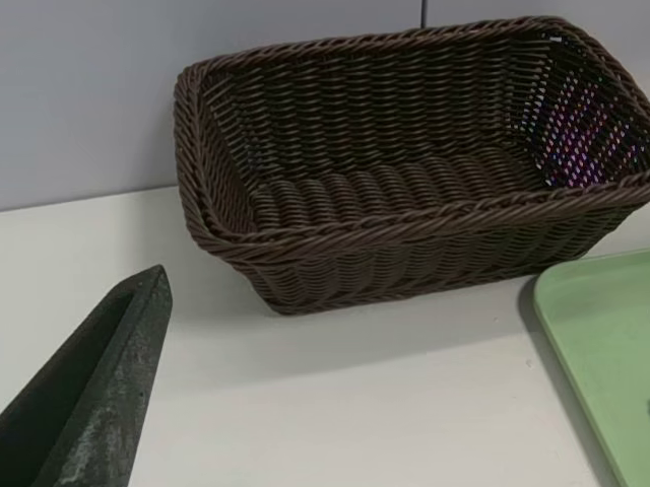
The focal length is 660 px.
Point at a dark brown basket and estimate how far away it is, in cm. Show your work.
Pixel: (417, 161)
Endpoints: (410, 30), (449, 287)
Span in the image = sqrt((449 - 410)^2 + (287 - 30)^2) = 260 px
Real span: about 19.1 cm
Distance = focal length * real span / span in the image = 660 * 19.1 / 260 = 48.5 cm
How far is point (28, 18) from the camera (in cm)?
42.0
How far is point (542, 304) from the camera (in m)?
0.43
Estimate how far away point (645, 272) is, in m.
0.46
